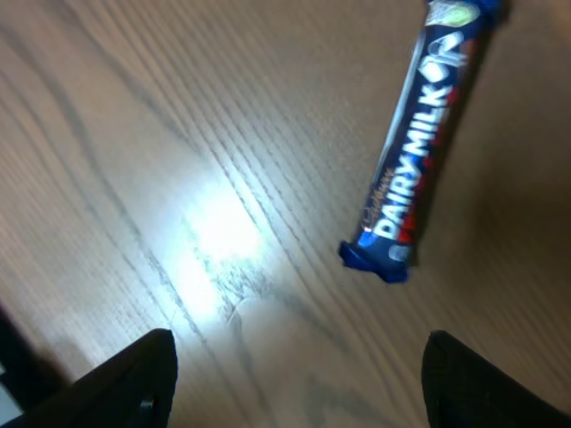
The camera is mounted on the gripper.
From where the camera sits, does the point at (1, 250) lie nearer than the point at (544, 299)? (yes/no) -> no
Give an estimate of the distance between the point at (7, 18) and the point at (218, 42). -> approx. 14.9 cm
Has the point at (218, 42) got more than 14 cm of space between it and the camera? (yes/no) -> yes
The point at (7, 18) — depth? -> approx. 25.2 cm
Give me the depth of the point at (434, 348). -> approx. 8.7 cm
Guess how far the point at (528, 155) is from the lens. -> approx. 18.7 cm
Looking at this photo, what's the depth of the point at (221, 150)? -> approx. 22.8 cm
